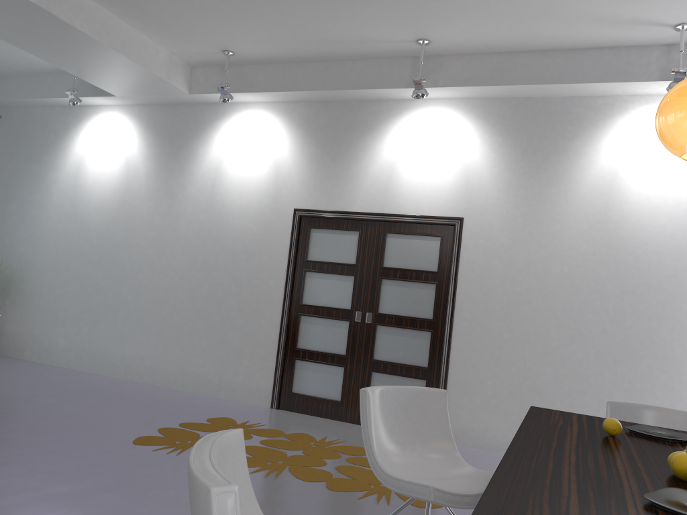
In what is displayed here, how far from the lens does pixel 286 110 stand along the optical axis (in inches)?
250

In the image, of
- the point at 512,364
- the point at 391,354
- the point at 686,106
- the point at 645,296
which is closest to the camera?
the point at 686,106

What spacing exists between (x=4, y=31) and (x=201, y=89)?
6.15 feet

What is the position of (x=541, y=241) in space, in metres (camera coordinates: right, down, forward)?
(1.75, -0.14, 5.26)

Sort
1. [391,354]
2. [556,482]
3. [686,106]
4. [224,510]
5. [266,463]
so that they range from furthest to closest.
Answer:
[391,354] → [266,463] → [686,106] → [556,482] → [224,510]

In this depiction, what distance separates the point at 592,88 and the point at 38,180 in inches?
256

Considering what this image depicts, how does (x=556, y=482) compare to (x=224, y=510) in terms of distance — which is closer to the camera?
(x=224, y=510)

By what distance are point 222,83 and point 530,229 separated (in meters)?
3.50

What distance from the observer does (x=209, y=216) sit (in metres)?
6.56

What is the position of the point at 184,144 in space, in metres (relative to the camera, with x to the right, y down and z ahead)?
(-1.81, -1.29, 6.78)

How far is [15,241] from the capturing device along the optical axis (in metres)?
7.59

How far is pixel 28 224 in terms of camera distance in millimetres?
7537

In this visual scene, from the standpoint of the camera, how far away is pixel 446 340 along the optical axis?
546 cm

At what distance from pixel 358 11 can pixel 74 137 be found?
14.3 ft

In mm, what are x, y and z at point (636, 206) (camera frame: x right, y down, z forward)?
(2467, -427, 5012)

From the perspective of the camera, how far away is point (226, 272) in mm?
6402

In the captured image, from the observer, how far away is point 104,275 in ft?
23.0

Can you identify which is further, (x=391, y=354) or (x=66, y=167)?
(x=66, y=167)

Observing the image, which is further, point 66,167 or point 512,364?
point 66,167

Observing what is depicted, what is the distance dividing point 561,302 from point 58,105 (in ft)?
21.0

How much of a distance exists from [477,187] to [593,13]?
1716 mm

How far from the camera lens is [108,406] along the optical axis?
5340 mm

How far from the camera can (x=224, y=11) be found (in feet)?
16.6
